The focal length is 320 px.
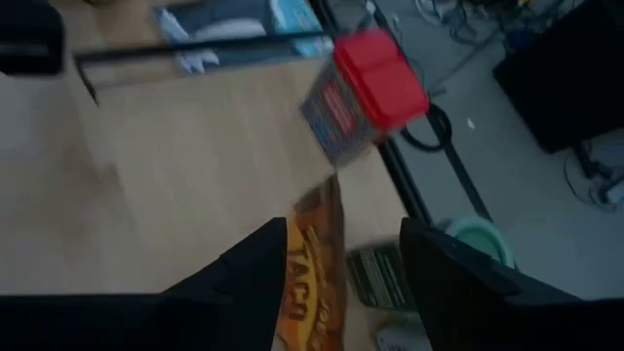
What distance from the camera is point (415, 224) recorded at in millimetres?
97

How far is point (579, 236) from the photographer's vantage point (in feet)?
5.677

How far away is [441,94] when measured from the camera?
1705 mm

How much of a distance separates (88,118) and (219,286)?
0.376 meters

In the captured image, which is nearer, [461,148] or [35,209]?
[35,209]

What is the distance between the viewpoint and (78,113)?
34.3 centimetres

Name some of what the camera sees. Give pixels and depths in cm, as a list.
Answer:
- orange taco packet [310, 273]: 13.0 cm

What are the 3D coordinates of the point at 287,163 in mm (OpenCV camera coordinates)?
(-22, -11, 247)

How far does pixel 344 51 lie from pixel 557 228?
6.584ft

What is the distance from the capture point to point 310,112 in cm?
25.3

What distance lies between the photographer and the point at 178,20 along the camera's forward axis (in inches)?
16.10

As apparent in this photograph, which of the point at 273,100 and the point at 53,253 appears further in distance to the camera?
the point at 53,253

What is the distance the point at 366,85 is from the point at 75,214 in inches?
12.26

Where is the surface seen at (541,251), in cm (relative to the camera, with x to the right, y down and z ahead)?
(116.0, 37.8, 160.3)

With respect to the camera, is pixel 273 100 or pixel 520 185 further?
pixel 520 185

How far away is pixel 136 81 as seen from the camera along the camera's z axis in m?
0.226

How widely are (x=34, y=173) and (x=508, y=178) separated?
1.900 metres

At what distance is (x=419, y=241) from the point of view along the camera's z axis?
89mm
